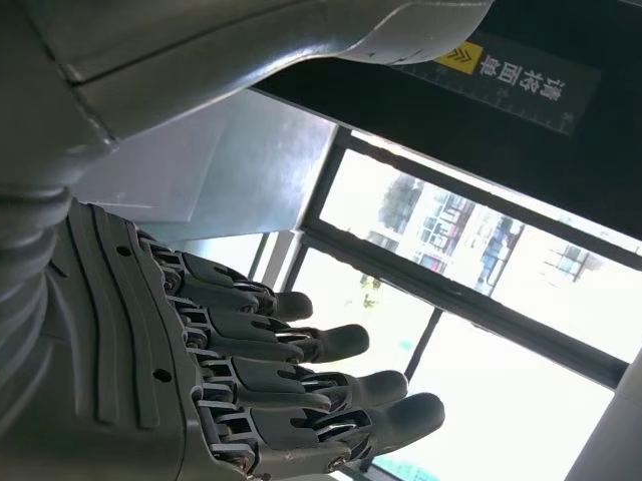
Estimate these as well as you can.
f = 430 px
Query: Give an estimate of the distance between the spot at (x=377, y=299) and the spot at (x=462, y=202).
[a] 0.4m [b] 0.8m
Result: [b]
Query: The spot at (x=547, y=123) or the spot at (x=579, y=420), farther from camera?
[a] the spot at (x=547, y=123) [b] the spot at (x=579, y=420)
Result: [b]
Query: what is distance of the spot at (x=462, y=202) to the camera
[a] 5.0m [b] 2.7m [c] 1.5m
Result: [b]
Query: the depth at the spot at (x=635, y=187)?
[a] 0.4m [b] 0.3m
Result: [b]
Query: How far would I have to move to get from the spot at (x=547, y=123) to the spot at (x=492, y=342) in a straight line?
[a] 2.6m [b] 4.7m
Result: [a]
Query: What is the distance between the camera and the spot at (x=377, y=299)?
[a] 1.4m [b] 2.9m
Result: [b]
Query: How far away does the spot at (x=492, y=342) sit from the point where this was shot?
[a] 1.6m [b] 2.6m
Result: [b]
